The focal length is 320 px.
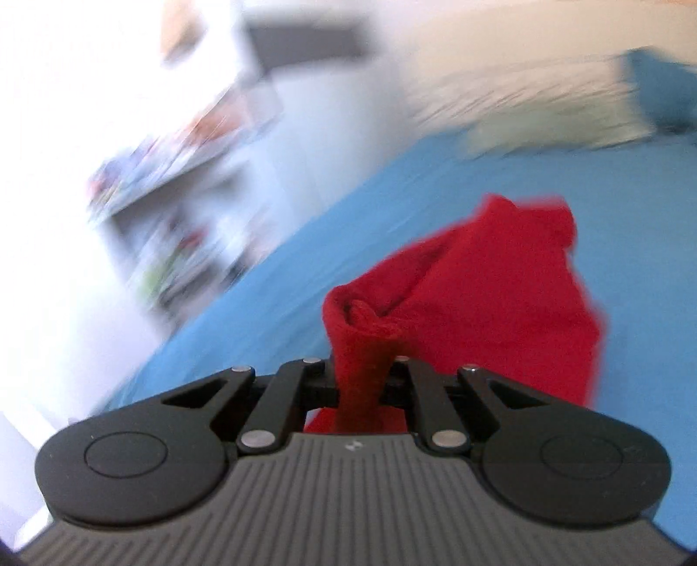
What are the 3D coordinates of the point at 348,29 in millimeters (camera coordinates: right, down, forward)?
(-29, -1154, 1203)

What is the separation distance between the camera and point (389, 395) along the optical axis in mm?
95

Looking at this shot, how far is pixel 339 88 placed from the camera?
118.6 cm

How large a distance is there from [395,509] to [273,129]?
1.092 meters

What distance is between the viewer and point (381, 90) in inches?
56.24

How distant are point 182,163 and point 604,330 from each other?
1.258 metres

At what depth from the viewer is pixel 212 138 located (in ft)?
3.245

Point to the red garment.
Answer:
(479,296)

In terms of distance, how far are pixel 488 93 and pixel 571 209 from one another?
92.7cm

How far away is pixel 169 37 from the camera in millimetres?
779

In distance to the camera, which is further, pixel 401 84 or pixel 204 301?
pixel 401 84

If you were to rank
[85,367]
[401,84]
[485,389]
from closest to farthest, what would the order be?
1. [485,389]
2. [85,367]
3. [401,84]

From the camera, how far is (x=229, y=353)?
44.3 centimetres

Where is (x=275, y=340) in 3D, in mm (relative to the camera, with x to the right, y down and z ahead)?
(-111, 94, 442)

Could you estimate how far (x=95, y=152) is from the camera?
31.08 inches

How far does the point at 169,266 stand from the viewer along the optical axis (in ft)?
3.356

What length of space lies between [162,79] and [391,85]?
112.6cm

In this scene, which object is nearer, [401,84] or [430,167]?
[430,167]

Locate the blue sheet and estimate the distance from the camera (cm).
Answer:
[304,270], 59.2 cm
